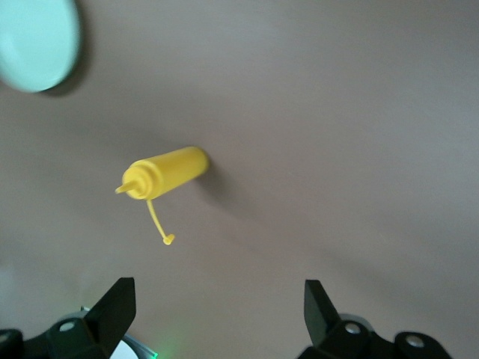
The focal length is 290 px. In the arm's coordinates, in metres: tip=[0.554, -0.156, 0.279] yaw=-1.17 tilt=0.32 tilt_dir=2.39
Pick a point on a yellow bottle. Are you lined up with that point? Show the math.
Yellow bottle: pixel (152, 176)
Going straight down, the gripper lands at: (287, 176)
Error right in the image ≈ -0.135 m
Error up in the image ≈ 0.025 m
Image right, in the arm's axes = (cos(yaw), sin(yaw)) = (cos(-1.17), sin(-1.17)) = (0.390, -0.921)
Image up, in the arm's axes = (-sin(yaw), cos(yaw)) = (0.921, 0.390)
Move = error right × image right + error up × image up = -0.135 × (0.390, -0.921) + 0.025 × (0.921, 0.390) = (-0.030, 0.134) m
New position = tip + move = (0.554, -0.156) + (-0.030, 0.134) = (0.524, -0.022) m
Distance to move = √((-0.030)² + 0.134²) = 0.137 m
Lined up (within 0.02 m)? 0.137 ≥ 0.02, so no
